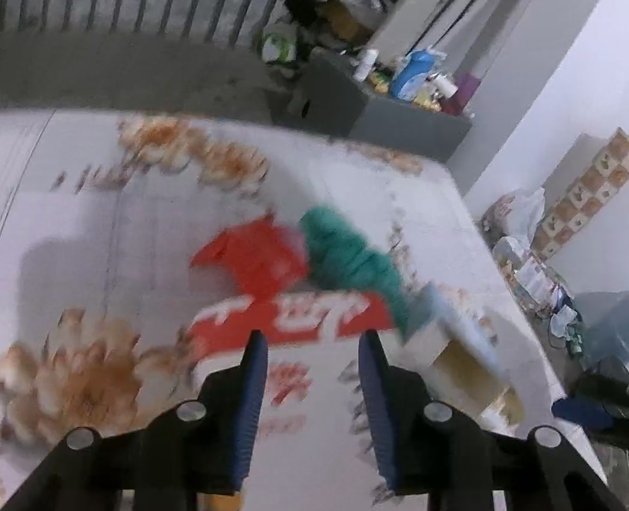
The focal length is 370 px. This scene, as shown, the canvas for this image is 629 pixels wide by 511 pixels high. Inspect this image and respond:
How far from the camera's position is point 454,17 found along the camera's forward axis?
117.5 centimetres

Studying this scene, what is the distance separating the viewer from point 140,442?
0.215 feet

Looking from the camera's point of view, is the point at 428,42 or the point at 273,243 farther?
the point at 428,42

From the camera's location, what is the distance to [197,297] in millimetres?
243

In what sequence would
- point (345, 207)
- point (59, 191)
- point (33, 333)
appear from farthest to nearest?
point (345, 207)
point (59, 191)
point (33, 333)

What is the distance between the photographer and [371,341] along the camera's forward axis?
106mm

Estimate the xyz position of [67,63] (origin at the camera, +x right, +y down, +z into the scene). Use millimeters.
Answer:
(-1149, -897, 1268)

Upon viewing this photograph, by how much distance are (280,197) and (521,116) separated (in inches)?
49.07

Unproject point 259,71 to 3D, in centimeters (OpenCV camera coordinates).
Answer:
(-29.7, -100.7, 183.2)

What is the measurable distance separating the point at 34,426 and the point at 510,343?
1.353 feet

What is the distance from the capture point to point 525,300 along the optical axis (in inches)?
49.99

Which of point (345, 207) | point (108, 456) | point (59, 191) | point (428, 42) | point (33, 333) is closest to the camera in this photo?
point (108, 456)

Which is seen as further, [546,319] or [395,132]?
[546,319]

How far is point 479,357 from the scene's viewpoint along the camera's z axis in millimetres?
194

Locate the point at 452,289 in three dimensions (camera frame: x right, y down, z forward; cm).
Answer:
(14.3, 3.6, 36.5)

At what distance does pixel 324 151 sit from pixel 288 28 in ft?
6.481

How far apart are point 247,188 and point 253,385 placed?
274 mm

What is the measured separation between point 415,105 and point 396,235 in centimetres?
82.6

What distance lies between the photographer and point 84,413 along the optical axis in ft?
0.527

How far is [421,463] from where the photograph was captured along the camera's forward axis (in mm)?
64

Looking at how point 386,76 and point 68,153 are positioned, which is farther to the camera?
point 386,76

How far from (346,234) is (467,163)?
132.3cm

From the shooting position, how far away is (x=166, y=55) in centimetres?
162.8
